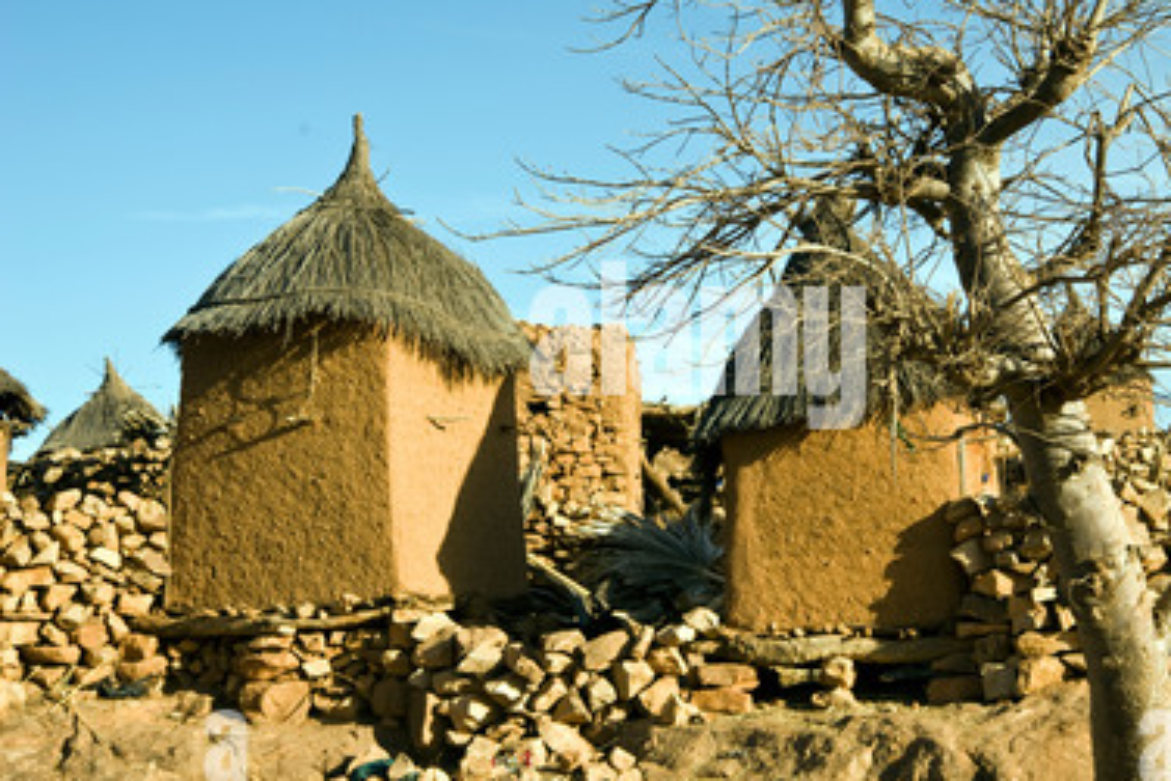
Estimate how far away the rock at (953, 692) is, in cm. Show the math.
Opposite edges: (924, 692), (981, 687)
Real size ≈ 36.5 cm
Size in pixels = √((981 − 924)² + (692 − 687)²) = 57 px
Focal length ≈ 1460 px
Depth = focal length × real size ÷ size in pixels = 1460 × 36.5 ÷ 57 = 934.9 cm
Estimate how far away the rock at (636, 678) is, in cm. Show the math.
Opposite edges: (613, 677), (655, 677)
Real size ≈ 27.2 cm
Size in pixels = 655 − 613 = 42 px
Depth = focal length × real size ÷ size in pixels = 1460 × 27.2 ÷ 42 = 945.5 cm
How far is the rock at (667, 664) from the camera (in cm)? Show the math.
Opposite edges: (646, 661), (686, 661)
Real size ≈ 25.9 cm
Size in pixels = 686 − 646 = 40 px
Depth = focal length × real size ÷ size in pixels = 1460 × 25.9 ÷ 40 = 945.4 cm
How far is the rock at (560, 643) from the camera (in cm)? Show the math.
Opposite edges: (540, 641), (585, 641)
Real size ≈ 30.4 cm
Size in pixels = 585 − 540 = 45 px
Depth = focal length × real size ÷ size in pixels = 1460 × 30.4 ÷ 45 = 986.3 cm
